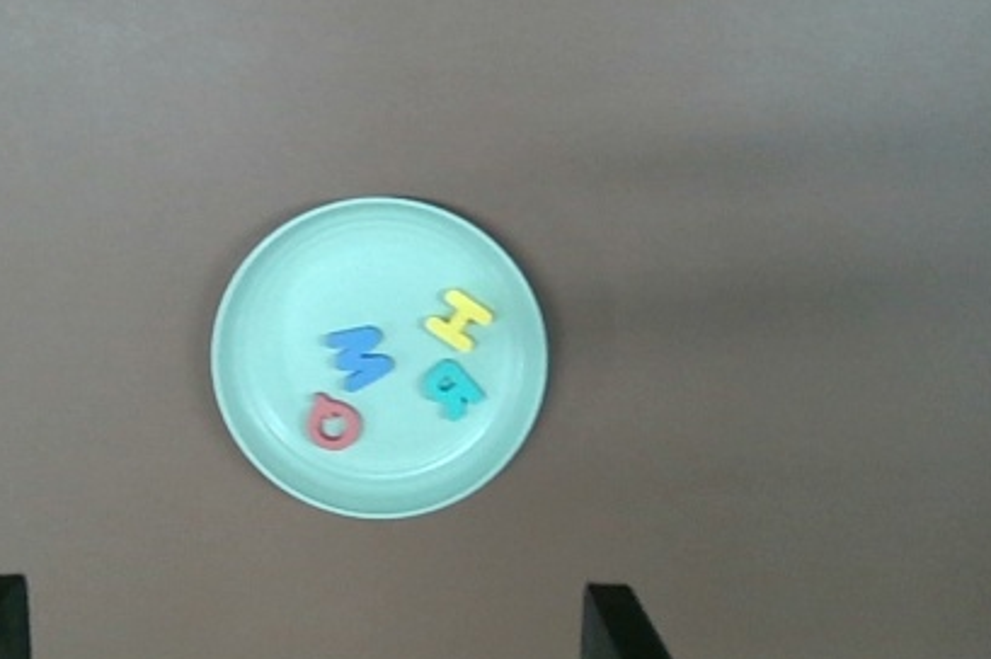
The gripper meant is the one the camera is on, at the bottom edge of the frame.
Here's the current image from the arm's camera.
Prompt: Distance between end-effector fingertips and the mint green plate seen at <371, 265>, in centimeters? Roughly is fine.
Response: 41

